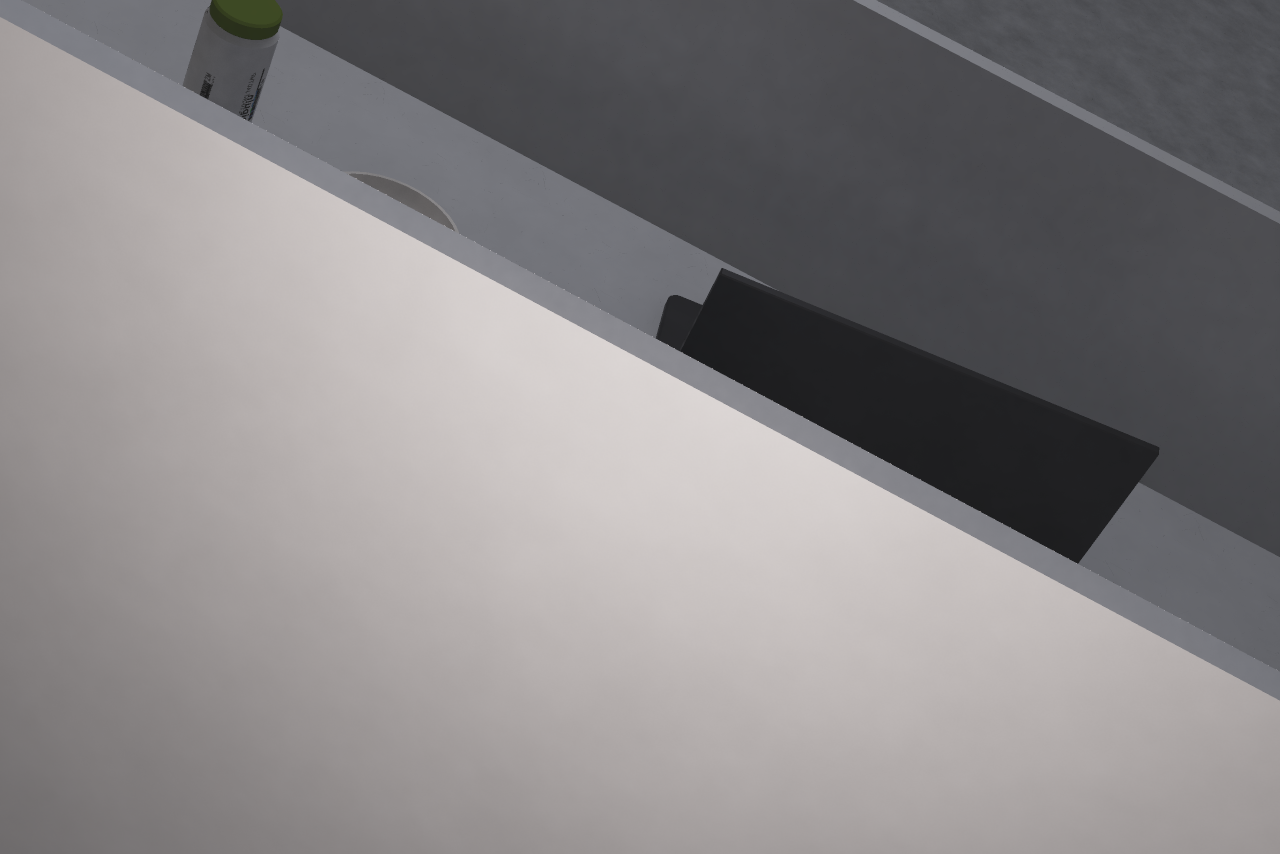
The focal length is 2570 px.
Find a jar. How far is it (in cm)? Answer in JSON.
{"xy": [234, 53], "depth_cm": 201.5}
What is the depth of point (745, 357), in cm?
188.5
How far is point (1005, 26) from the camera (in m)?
4.566
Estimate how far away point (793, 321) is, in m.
1.853
